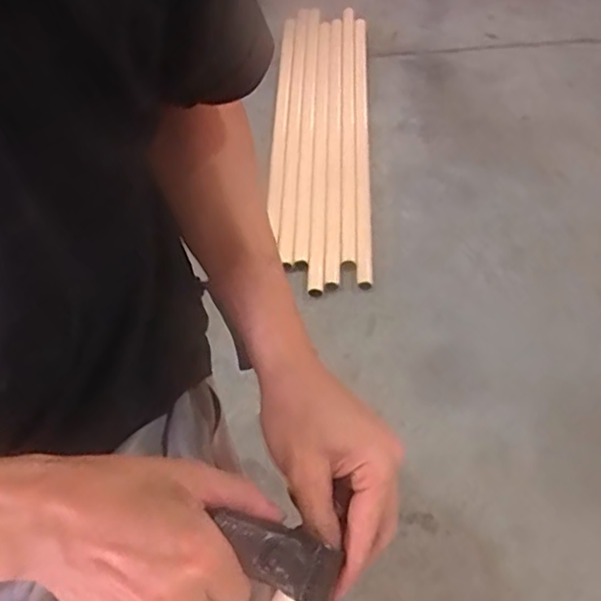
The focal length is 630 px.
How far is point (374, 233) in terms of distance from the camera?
114.8cm

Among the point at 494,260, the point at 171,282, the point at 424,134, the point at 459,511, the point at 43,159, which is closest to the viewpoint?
the point at 43,159

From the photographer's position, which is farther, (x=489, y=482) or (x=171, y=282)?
(x=489, y=482)

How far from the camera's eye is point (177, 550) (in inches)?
11.09

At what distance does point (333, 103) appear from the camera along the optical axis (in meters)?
1.30

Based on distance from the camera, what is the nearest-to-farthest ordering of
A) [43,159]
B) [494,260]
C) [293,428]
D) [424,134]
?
[43,159] < [293,428] < [494,260] < [424,134]

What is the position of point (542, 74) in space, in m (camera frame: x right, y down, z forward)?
(0.532, -0.496, 1.375)

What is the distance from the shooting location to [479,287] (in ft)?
3.63

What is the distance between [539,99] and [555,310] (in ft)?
1.48

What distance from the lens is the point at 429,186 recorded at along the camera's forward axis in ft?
3.95

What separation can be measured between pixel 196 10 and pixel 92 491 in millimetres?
234

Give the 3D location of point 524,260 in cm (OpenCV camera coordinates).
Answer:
(39.7, -7.2, 111.4)

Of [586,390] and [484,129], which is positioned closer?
[586,390]

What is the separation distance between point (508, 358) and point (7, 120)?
35.62 inches

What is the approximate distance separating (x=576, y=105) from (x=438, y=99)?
303 millimetres

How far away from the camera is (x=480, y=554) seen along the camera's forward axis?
84.8 cm

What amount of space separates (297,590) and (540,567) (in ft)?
2.02

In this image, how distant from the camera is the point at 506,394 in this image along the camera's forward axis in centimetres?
96.0

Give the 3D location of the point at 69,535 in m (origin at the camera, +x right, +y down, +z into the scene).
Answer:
(-0.106, 0.108, 0.288)

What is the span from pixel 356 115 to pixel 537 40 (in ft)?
1.69

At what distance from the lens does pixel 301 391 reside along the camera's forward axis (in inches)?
14.14

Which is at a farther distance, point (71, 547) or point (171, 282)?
point (171, 282)

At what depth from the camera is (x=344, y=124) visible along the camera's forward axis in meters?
1.27
